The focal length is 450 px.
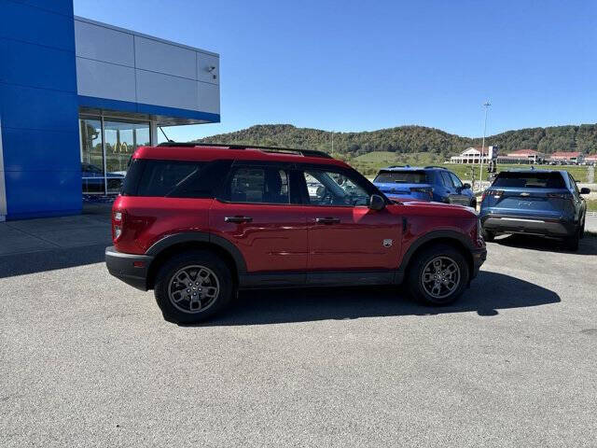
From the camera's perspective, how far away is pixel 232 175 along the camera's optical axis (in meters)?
4.81

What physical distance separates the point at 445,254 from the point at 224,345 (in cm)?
284

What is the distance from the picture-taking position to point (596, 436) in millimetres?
2816

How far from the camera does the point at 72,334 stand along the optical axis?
4352 mm

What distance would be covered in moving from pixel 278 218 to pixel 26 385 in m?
2.64

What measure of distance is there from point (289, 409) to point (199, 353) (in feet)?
4.00

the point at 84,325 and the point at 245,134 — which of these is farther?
the point at 245,134

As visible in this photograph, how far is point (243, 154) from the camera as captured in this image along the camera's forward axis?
194 inches

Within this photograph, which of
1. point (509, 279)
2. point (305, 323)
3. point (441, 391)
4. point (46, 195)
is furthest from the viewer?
point (46, 195)

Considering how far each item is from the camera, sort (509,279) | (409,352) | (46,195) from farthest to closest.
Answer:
(46,195), (509,279), (409,352)

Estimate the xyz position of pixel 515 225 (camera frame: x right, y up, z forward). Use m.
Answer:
(4.34, -0.03, 8.93)

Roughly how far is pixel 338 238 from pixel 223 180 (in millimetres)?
1406

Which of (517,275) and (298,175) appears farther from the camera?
(517,275)

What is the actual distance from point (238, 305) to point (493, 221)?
6.18 m

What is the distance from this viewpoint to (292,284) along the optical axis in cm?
496

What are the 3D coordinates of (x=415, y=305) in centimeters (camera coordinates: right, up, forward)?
(143, -100, 545)

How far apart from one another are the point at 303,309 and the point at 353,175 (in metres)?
1.67

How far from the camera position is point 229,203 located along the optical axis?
15.5ft

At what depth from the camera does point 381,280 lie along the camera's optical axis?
520cm

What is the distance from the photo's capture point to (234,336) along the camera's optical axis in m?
4.38

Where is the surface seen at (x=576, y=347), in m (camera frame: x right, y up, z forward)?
(2.61, -1.16, 4.21)

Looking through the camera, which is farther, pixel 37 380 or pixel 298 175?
pixel 298 175

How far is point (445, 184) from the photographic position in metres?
11.5
